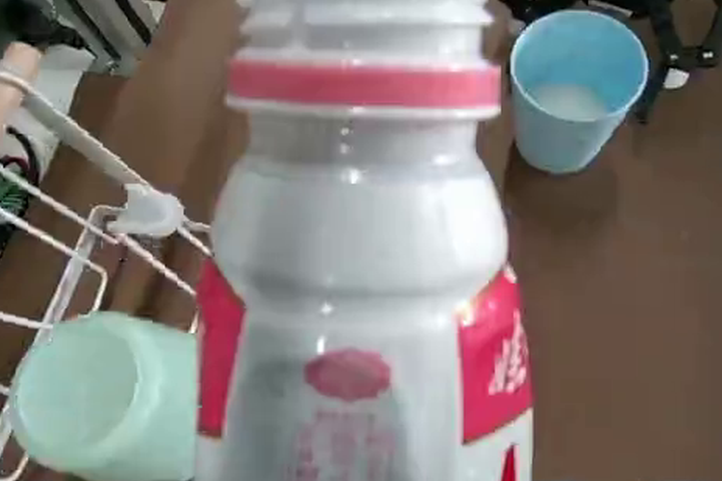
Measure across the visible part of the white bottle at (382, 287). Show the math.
Real size ~ 4.5 cm
Endpoints: (201, 287), (515, 287)
Size in the image = 515 - 201 = 314 px
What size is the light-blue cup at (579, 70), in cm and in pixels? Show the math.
Real size ~ 9.8 cm
Endpoints: (579, 11), (579, 170)
Size in the image = 170 - 11 = 159 px
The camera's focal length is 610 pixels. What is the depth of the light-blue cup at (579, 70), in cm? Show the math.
Distance from the camera = focal length * real size / size in the image = 610 * 9.8 / 159 = 37.6 cm
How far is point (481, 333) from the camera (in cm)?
8.3
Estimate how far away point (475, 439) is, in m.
0.09
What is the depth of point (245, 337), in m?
0.08
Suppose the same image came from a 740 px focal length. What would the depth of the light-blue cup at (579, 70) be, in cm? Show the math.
Distance from the camera = focal length * real size / size in the image = 740 * 9.8 / 159 = 45.6 cm
